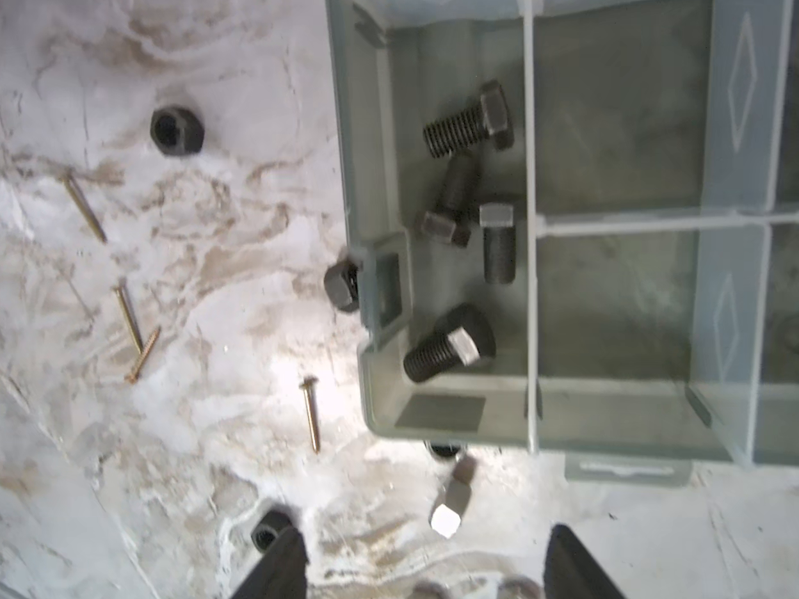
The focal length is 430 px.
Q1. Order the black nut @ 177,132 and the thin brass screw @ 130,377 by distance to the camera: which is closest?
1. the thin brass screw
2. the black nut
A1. 2.

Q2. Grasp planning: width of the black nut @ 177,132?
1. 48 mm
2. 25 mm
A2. 2.

